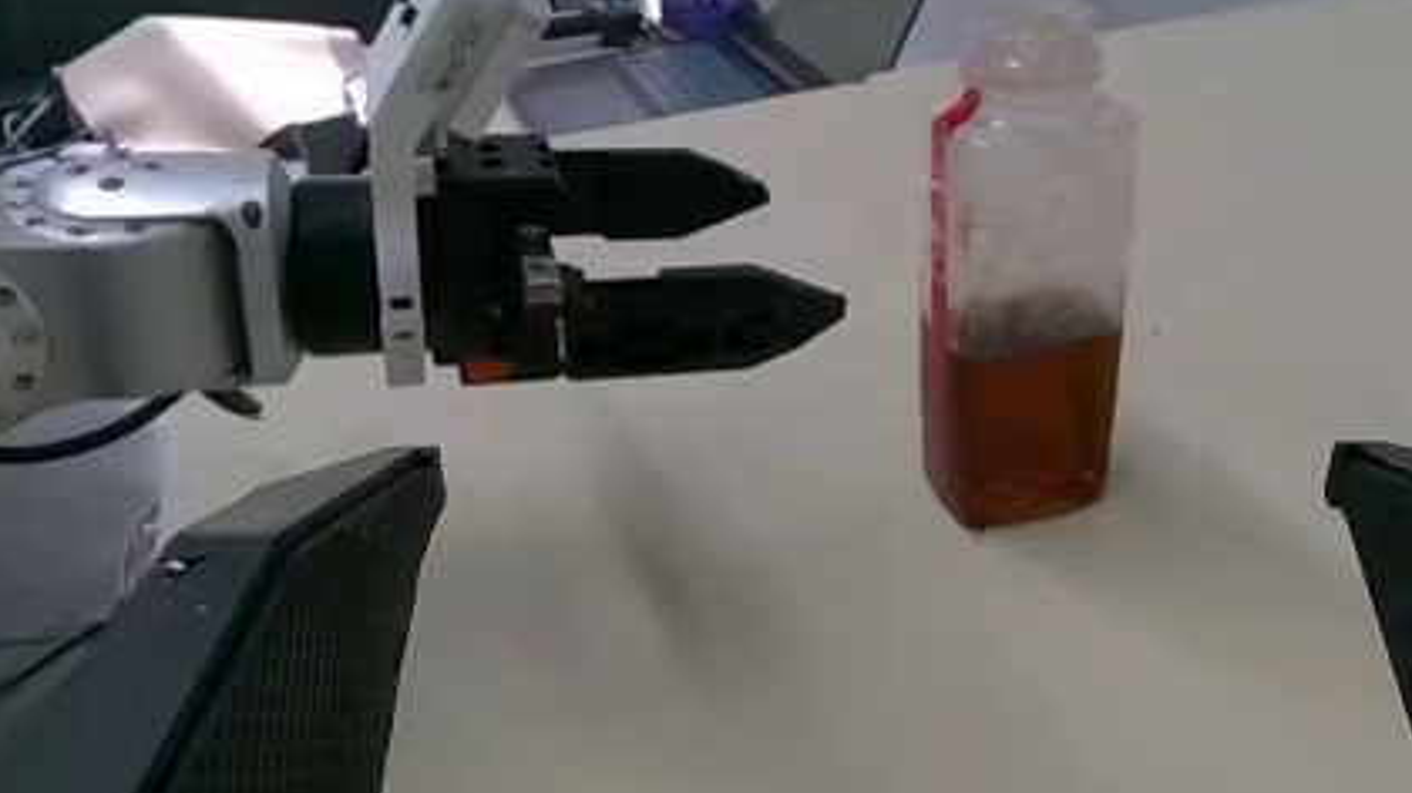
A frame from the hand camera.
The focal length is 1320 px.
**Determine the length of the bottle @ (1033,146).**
~159 mm.

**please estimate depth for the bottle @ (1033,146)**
~350 mm.

